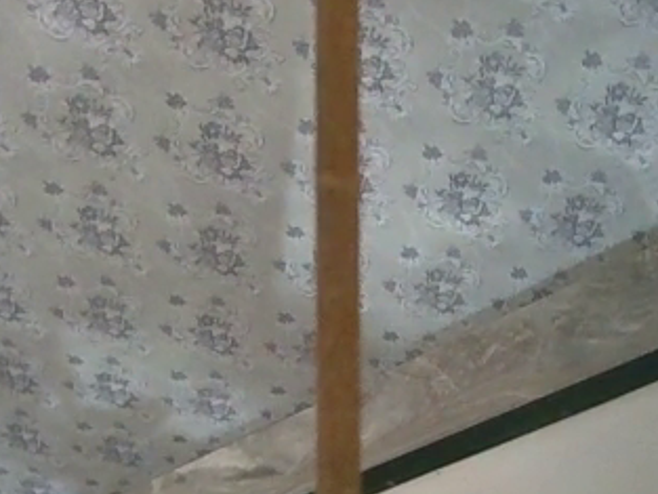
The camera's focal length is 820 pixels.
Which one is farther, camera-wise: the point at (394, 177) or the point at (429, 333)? point at (429, 333)
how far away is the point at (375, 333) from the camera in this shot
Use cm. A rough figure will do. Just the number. 66
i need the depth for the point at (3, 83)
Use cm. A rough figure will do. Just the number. 53
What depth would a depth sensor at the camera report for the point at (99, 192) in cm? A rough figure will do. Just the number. 58
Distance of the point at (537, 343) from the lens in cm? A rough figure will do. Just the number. 59
